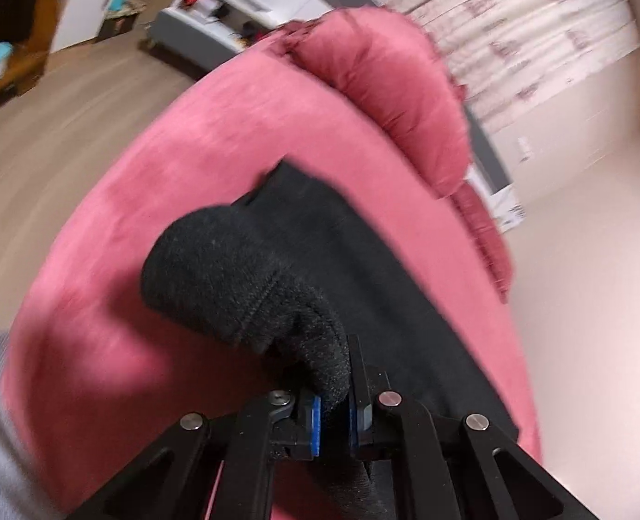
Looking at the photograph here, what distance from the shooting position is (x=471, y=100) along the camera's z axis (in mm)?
1475

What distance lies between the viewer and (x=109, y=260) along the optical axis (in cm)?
18.0

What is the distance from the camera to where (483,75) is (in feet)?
4.31

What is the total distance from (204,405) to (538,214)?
2.90 m

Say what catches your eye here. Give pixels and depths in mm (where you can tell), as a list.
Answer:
- pink bed [172,174]: 253 mm
- black garment [380,277]

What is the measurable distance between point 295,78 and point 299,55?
0.419 ft

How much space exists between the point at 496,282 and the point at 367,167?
1072mm

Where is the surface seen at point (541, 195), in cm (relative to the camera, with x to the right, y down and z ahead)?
(211.1, -63.5, 205.1)

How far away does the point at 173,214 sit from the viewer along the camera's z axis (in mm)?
238

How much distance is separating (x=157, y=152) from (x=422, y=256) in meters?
0.54

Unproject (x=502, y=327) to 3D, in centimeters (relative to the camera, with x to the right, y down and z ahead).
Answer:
(73.8, 26.9, 95.2)

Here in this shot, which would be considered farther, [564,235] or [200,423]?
[564,235]

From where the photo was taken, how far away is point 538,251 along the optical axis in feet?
6.43

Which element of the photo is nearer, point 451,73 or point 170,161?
point 170,161

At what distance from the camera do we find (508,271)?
127.7 centimetres

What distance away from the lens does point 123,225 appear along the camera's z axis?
199 mm

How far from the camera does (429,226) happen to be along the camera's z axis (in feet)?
2.47

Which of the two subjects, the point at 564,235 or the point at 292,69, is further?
the point at 564,235
